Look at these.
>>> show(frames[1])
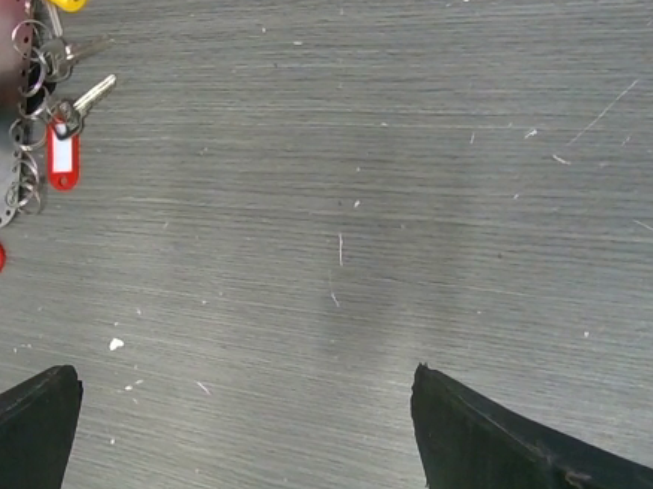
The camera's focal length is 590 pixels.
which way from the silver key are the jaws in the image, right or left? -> Right
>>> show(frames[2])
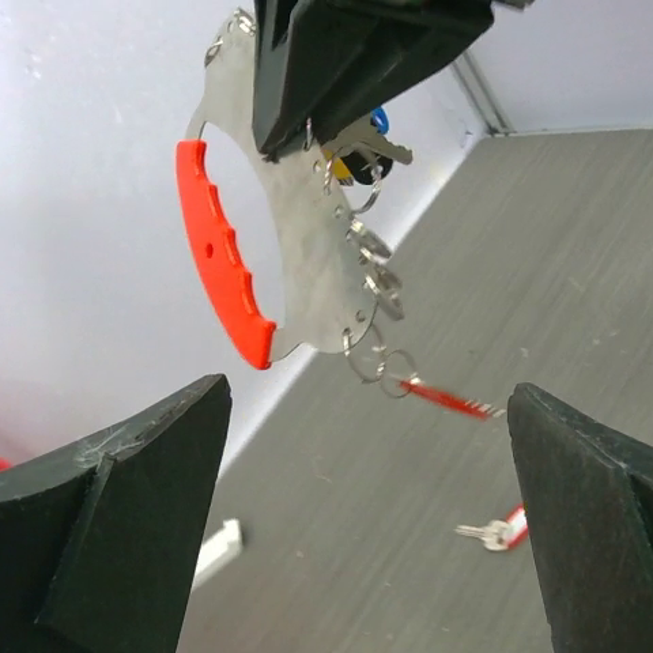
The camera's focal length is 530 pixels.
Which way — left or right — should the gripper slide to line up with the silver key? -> Right
